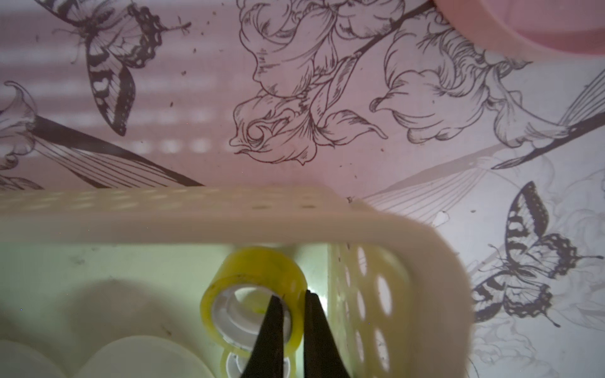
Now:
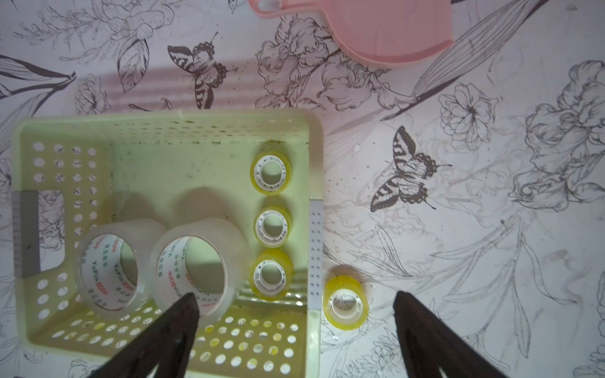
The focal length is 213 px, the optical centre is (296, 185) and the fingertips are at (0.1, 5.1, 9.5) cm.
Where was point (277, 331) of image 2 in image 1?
out of view
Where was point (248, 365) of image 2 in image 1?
out of view
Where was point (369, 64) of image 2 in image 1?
[505, 47]
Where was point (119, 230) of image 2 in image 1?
out of view
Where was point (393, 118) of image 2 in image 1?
[517, 166]
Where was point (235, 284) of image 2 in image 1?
out of view
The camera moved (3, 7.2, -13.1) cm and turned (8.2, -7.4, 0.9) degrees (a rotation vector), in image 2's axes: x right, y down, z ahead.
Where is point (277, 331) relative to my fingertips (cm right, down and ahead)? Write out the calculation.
In image 1: out of view, so can't triangulate
Depth ≈ 22.9 cm
Right of the camera ≈ -2.0 cm
Down from the camera ≈ 14.6 cm
Offset = (right, down, depth) - fingertips = (-2.0, 14.6, 22.9) - (0.1, 5.1, 9.5) = (-2.1, 9.5, 13.4) cm
Is that point where the fingertips would close? no
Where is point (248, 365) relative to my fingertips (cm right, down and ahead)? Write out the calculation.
In image 1: out of view, so can't triangulate
Depth ≈ 19.1 cm
Right of the camera ≈ -4.4 cm
Down from the camera ≈ 15.1 cm
Offset = (right, down, depth) - fingertips = (-4.4, 15.1, 19.1) - (0.1, 5.1, 9.5) = (-4.5, 10.0, 9.6) cm
Is that point where the fingertips would close? no
